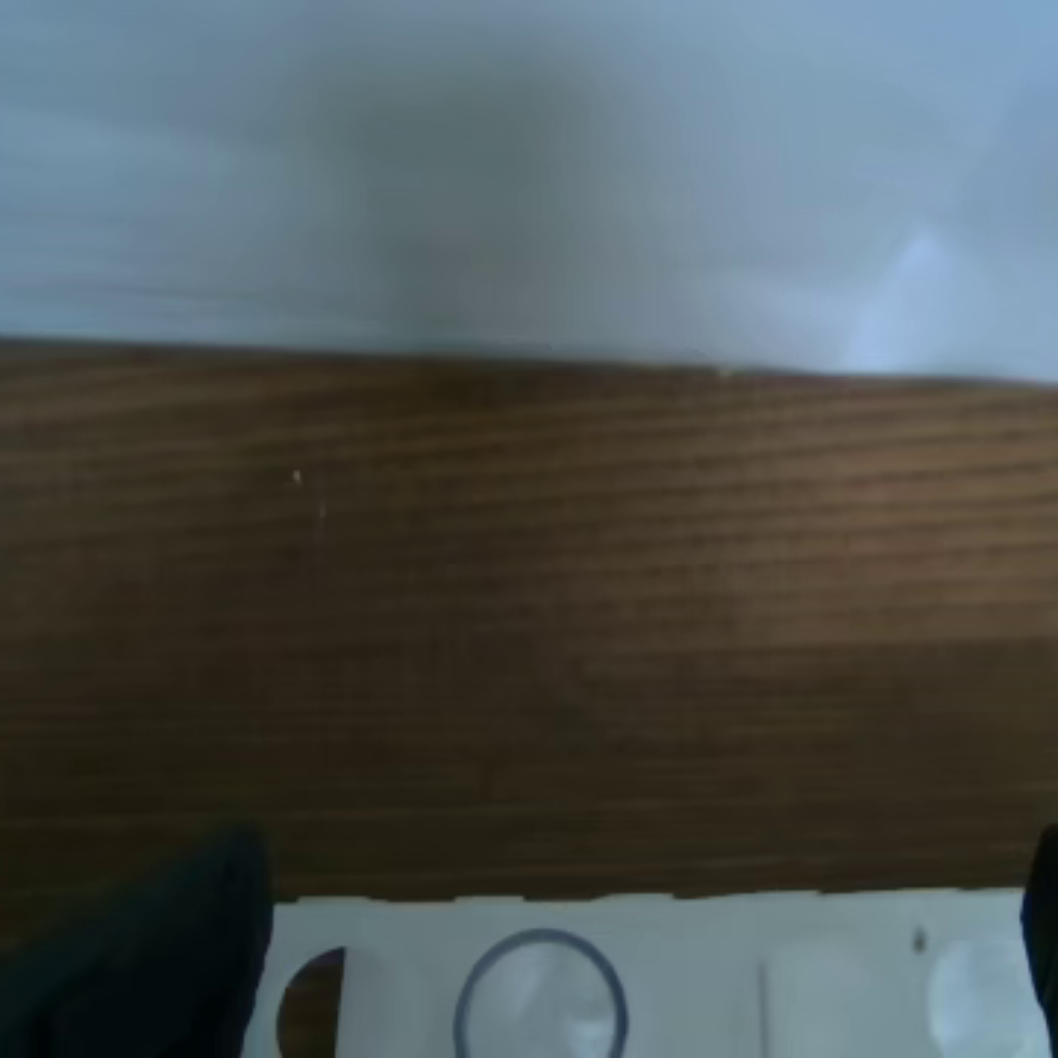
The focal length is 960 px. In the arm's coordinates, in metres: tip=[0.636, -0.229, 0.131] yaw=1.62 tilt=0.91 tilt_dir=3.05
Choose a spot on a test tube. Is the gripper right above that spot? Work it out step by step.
Test tube: at (539, 994)
Going straight down, the gripper lands at: (576, 928)
Offset right in the image ≈ -0.007 m
Offset up in the image ≈ -0.014 m
Image right, in the arm's axes = (cos(yaw), sin(yaw)) = (cos(1.62), sin(1.62)) = (-0.049, 0.999)
Image up, in the arm's axes = (-sin(yaw), cos(yaw)) = (-0.999, -0.049)
Move = offset right × image right + offset up × image up = -0.007 × (-0.049, 0.999) + (-0.014) × (-0.999, -0.049) = (0.014, -0.006) m
Goal = tip + move = (0.636, -0.229) + (0.014, -0.006) = (0.650, -0.235) m
Distance to move = √(0.014² + (-0.006)²) = 0.015 m
Lined up (within 0.02 m)? 0.015 < 0.02, so yes
